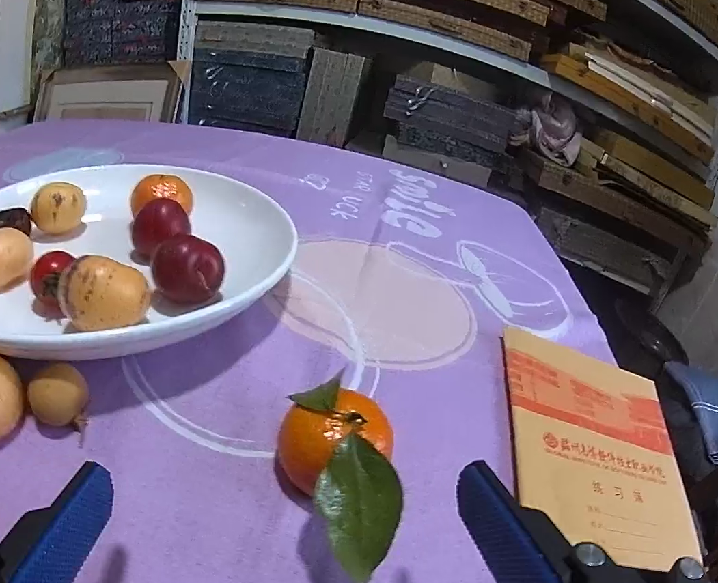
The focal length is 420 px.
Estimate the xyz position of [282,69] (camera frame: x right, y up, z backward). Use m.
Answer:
(-0.218, 0.743, -1.239)

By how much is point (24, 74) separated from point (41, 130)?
1.048 meters

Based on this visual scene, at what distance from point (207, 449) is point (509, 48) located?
53.52 inches

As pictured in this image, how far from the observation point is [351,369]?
0.759 feet

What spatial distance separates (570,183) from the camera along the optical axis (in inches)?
45.32

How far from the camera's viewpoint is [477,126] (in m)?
1.256

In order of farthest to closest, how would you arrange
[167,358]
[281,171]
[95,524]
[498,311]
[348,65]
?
[348,65] > [281,171] > [498,311] > [167,358] > [95,524]

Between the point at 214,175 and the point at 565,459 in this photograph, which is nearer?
the point at 565,459

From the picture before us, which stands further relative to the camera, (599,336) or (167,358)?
(599,336)

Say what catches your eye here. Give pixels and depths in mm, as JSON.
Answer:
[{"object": "tan notebook", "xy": [598, 446], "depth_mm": 219}, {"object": "leafy tangerine", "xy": [332, 446], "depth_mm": 141}]

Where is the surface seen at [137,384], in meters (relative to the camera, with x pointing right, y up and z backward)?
(-0.108, -0.044, -0.181)

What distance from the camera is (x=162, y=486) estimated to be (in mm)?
141

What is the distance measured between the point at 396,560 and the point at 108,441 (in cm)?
13.4

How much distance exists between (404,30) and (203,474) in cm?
133.2

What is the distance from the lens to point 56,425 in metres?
0.139

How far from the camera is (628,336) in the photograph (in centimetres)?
119.3

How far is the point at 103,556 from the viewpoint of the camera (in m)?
0.108

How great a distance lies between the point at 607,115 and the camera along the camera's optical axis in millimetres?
1128
